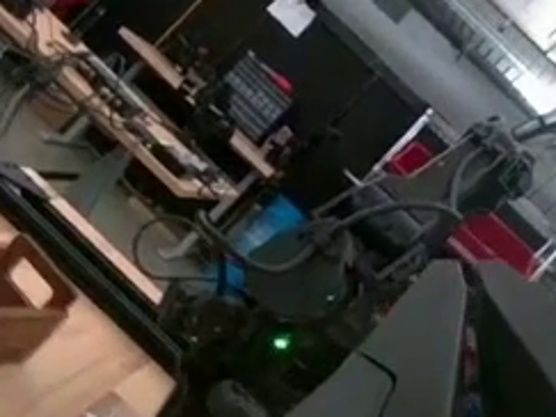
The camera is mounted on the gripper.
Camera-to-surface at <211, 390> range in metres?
Roughly 0.55 metres

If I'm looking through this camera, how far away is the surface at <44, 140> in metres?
Roughly 4.16 metres

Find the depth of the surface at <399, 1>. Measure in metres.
Roughly 5.07 metres

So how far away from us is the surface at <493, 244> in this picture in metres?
Roughly 4.73 metres

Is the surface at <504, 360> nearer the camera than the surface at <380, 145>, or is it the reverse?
The surface at <504, 360>

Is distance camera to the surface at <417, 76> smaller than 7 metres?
Yep

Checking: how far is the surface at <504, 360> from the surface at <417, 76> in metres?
Roughly 5.09 metres

